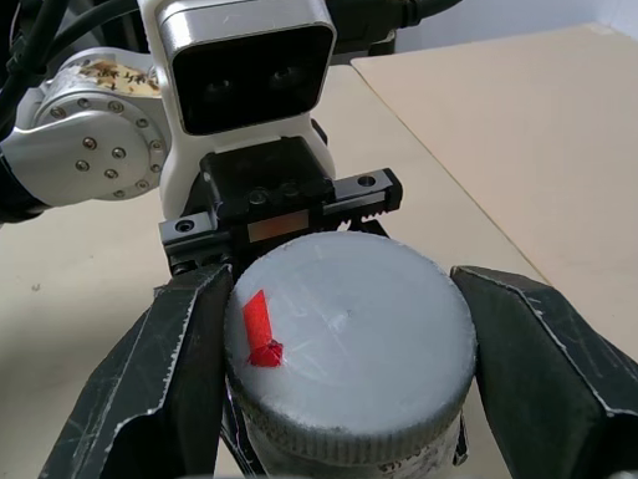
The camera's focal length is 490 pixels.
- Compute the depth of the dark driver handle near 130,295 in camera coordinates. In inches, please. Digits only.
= not in frame
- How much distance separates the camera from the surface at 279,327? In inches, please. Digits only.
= 3.5
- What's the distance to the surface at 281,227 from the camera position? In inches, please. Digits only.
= 5.9
